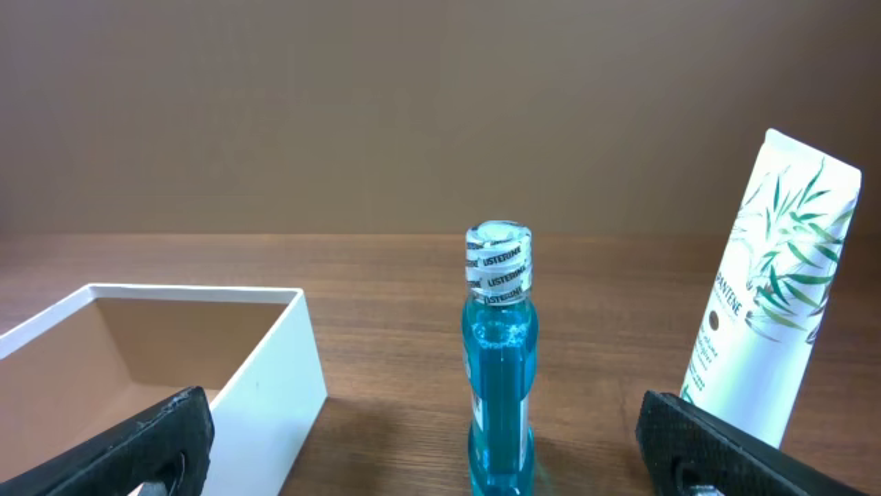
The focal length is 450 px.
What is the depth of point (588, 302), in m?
0.462
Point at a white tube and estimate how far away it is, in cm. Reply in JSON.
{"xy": [774, 298], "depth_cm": 17.7}
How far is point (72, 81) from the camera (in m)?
0.620
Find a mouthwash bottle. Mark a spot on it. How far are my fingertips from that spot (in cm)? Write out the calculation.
Where the fingertips would meet: pixel (435, 410), depth ≈ 9.5 cm
Mouthwash bottle: pixel (497, 365), depth ≈ 20.0 cm
Ahead = object depth − fingertip depth = 20.0 − 9.5 = 10.5 cm
Right of the fingertips ≈ 2.8 cm
Down from the fingertips ≈ 1.8 cm
Distance = √(ahead² + right² + down²) = √(10.5² + 2.8² + 1.8²) = 11.0 cm
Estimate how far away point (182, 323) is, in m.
0.344
